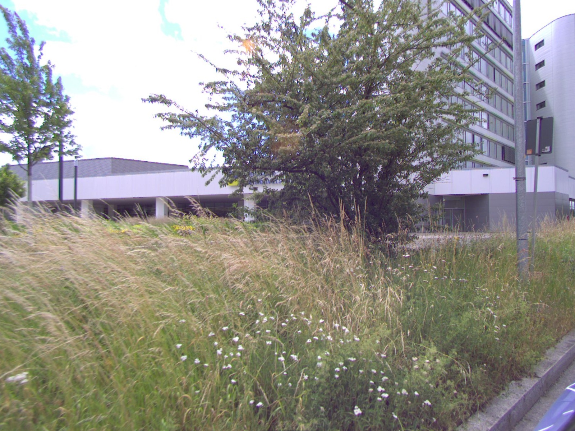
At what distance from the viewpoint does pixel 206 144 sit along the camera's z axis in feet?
25.6

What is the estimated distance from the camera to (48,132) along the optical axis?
37.9ft

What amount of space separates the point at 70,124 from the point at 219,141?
25.5ft

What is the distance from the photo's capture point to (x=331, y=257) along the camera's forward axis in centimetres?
538

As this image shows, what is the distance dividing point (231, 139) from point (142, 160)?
4873 cm

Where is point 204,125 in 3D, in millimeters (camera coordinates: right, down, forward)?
(-1509, -1576, 6505)

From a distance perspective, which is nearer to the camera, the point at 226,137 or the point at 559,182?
the point at 226,137

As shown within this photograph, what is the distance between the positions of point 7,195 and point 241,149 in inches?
1341

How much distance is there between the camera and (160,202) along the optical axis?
118 feet

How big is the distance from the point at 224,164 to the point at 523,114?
19.0 ft

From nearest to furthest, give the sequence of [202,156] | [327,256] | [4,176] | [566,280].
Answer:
1. [327,256]
2. [566,280]
3. [202,156]
4. [4,176]

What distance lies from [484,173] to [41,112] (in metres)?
34.3

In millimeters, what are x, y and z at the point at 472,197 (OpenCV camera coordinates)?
(18520, -1781, 35428)

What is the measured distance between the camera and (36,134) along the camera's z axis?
431 inches

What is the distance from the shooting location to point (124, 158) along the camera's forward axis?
162ft

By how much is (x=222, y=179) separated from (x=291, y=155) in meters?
2.56

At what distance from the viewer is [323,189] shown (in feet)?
27.5

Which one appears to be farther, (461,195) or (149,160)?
(149,160)

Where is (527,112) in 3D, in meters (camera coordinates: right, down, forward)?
(3.66, -1.51, 5.38)

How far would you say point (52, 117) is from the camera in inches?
415

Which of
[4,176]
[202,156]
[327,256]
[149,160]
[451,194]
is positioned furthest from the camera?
[149,160]

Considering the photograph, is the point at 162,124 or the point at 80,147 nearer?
the point at 162,124

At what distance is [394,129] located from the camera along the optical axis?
5079 mm
